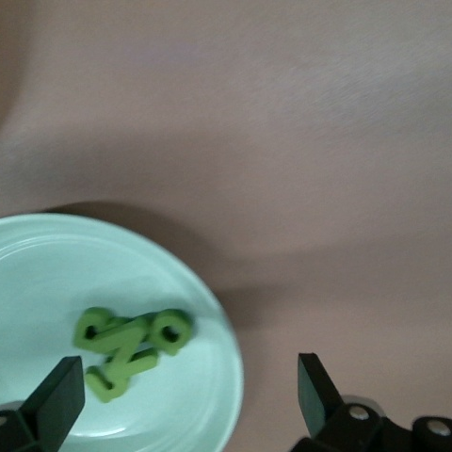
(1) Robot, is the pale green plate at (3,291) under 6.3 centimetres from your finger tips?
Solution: No.
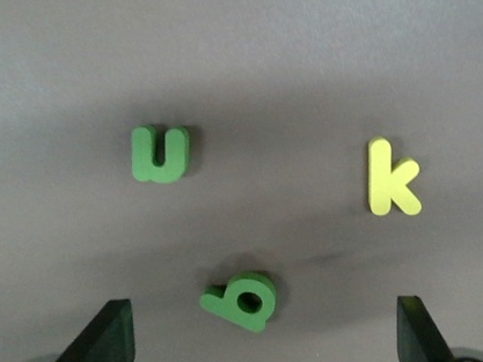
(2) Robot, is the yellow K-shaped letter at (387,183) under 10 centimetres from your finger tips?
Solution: Yes.
